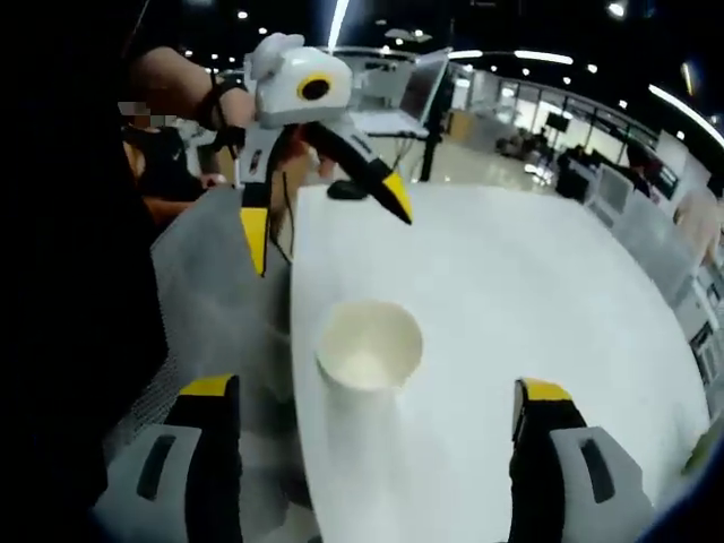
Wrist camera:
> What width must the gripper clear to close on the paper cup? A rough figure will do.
about 70 mm
